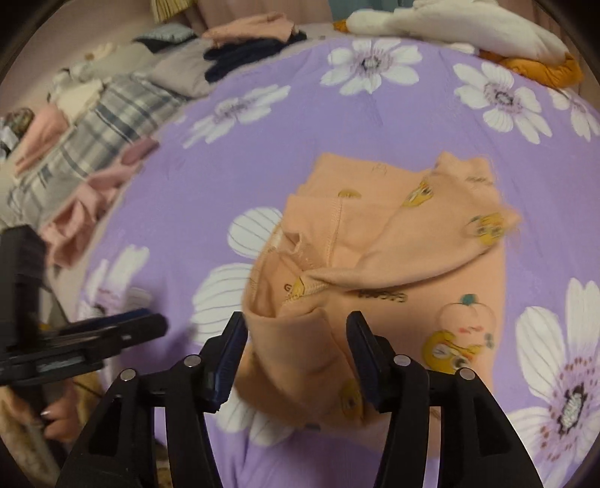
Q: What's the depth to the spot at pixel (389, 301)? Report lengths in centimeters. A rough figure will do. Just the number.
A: 13
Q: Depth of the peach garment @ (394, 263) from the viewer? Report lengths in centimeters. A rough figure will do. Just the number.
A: 12
